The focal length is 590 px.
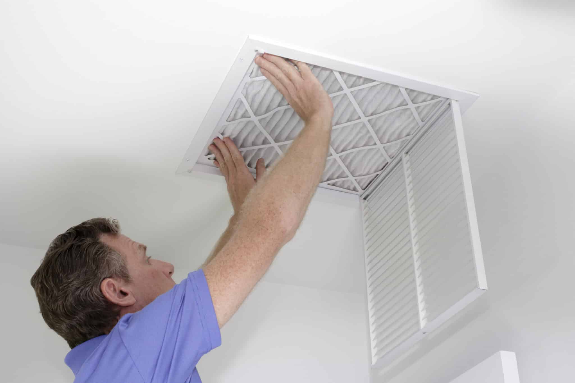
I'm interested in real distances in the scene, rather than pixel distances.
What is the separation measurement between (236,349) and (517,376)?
3.54 feet

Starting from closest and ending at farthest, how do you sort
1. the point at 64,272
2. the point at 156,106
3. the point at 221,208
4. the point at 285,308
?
the point at 64,272 → the point at 156,106 → the point at 221,208 → the point at 285,308

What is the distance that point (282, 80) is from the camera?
63.3 inches

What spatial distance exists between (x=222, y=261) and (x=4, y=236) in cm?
136

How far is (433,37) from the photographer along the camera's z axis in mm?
1545

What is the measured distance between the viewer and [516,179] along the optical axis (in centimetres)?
194

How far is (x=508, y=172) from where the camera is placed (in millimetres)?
1978

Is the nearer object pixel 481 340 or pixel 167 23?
pixel 167 23

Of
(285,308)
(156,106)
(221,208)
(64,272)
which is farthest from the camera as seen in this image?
(285,308)

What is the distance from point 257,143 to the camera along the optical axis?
1.89 metres

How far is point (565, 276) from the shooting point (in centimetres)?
168

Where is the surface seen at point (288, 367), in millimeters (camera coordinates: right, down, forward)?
(4, 702, 2373)

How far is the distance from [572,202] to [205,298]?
1129mm

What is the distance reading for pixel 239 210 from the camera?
66.7 inches

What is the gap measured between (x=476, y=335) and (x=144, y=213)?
124 cm

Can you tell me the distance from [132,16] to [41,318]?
4.18 feet

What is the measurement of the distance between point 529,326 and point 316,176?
0.87 m

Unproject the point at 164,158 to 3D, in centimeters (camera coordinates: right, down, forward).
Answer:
(-40, -11, 192)

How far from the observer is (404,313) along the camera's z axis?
1818 millimetres

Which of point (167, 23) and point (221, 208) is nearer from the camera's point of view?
point (167, 23)

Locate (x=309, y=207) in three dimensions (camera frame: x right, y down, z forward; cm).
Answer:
(8, 6, 216)

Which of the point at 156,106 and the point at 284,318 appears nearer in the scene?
the point at 156,106

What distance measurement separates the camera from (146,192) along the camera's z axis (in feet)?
6.77
